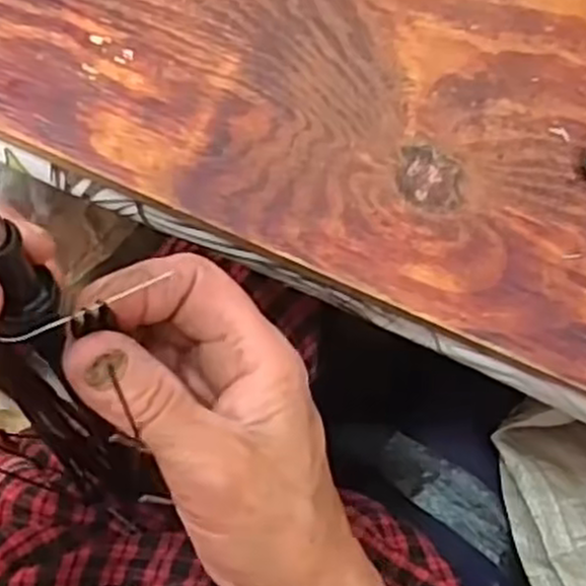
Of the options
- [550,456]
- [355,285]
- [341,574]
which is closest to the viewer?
[341,574]

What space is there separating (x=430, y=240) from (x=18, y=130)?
17.8cm

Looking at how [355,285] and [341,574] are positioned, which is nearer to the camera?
[341,574]

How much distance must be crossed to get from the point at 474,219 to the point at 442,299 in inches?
1.52

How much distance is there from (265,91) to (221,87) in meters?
0.019

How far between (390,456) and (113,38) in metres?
0.328

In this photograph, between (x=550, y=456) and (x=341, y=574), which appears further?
(x=550, y=456)

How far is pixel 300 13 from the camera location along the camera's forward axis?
35.7cm

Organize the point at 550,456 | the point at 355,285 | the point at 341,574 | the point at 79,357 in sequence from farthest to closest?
the point at 550,456 → the point at 355,285 → the point at 341,574 → the point at 79,357

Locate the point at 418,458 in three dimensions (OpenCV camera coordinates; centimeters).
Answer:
(8.6, 11.4, 53.8)

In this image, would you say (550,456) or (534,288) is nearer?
(534,288)

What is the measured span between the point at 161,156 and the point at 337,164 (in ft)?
0.243

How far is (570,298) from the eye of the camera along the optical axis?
1.117ft

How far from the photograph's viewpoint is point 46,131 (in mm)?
336

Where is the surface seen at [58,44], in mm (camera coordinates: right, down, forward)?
(-99, -105, 344)

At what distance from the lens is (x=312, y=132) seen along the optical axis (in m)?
0.346

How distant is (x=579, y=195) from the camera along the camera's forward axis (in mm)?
351

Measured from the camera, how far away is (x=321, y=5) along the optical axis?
35.9cm

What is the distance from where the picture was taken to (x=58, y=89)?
34.0 cm

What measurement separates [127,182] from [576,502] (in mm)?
348

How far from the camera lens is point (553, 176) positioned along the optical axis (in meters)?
0.353

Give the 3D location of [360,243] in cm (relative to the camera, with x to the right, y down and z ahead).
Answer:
(2.9, -2.0, 33.6)

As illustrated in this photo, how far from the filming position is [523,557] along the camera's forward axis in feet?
1.629
